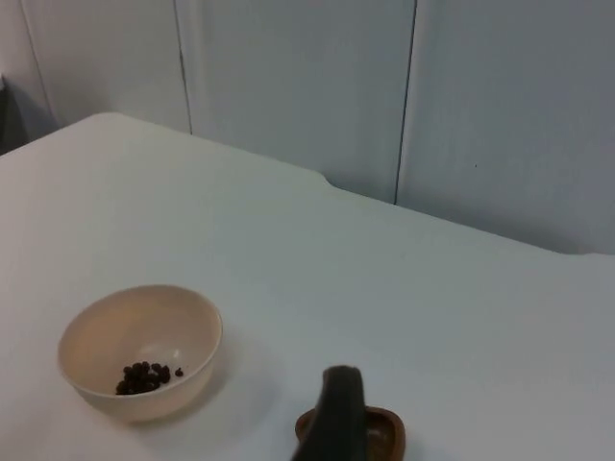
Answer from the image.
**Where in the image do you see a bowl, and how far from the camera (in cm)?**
<141, 351>, 59.9 cm

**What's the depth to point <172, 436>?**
roughly 52.6 cm

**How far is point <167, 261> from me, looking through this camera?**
roughly 73.9 cm

